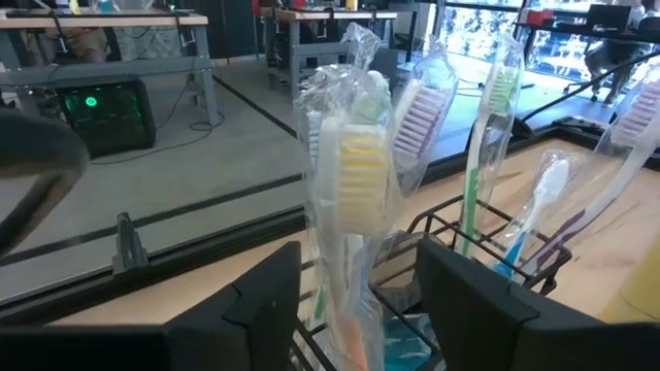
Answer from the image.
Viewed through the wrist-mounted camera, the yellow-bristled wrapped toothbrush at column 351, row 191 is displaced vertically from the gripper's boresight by 0.7 inches up.
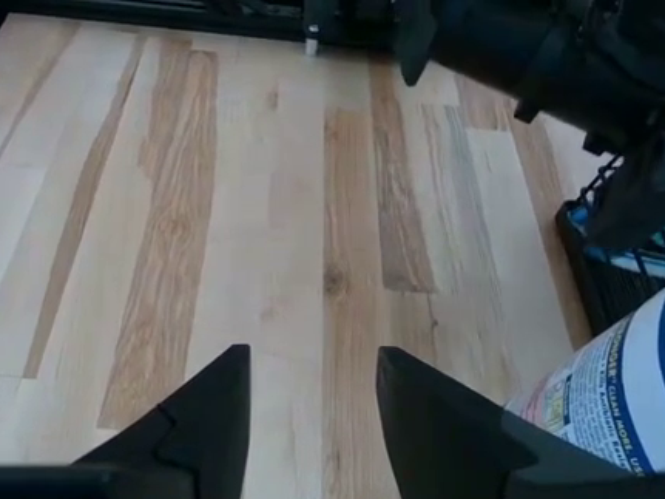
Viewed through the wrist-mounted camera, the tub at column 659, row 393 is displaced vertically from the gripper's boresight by 0.9 inches down.
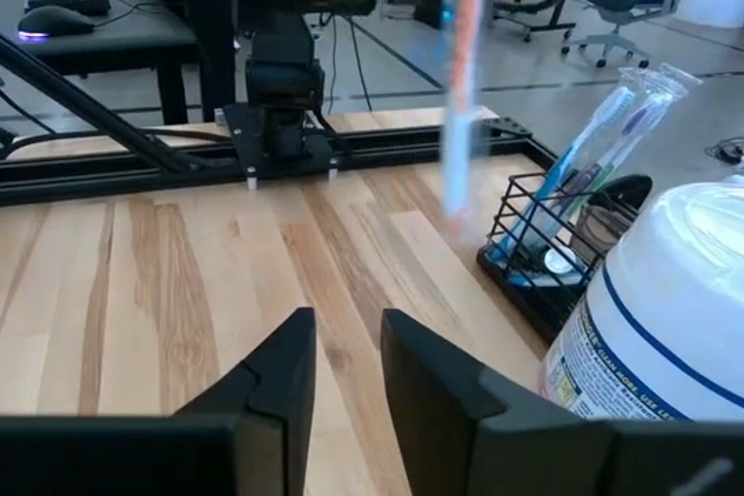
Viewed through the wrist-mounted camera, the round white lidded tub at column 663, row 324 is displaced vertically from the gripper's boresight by 1.0 inches down.
